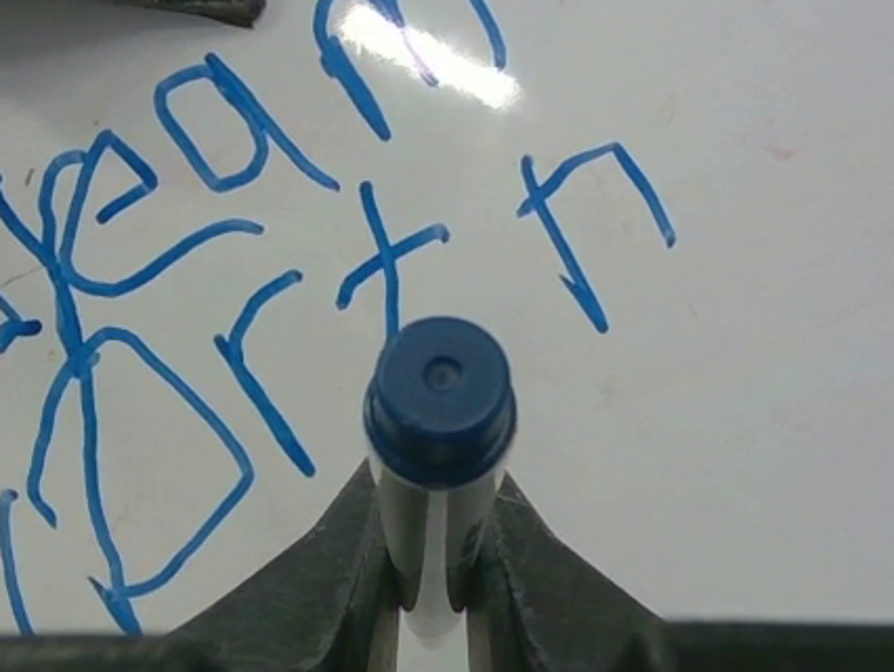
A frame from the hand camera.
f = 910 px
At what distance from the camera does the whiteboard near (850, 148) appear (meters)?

Looks like 0.221 m.

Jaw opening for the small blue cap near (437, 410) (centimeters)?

Close to 1.2 cm.

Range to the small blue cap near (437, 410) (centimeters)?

7.5 cm or so.

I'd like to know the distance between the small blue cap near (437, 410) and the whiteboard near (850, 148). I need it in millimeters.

Around 185 mm, point to point.

